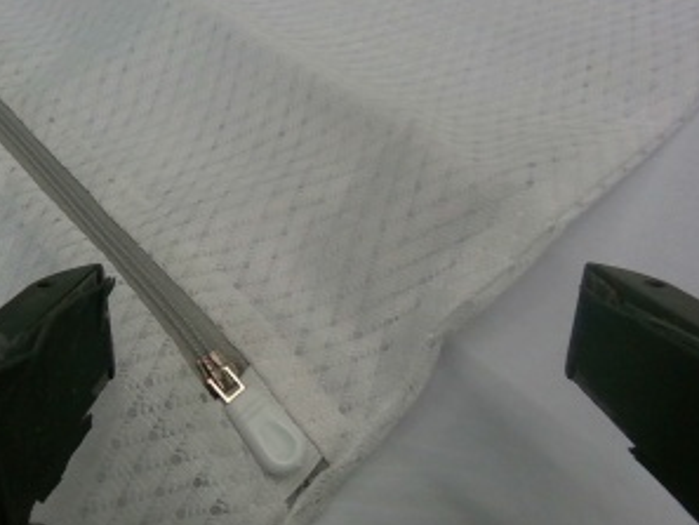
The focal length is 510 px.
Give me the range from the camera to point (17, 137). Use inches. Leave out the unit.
6
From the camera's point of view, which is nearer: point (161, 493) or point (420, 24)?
point (161, 493)
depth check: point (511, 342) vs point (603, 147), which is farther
point (603, 147)
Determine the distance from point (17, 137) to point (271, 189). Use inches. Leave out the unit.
3
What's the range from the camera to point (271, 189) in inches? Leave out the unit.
6
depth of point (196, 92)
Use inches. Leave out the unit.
7
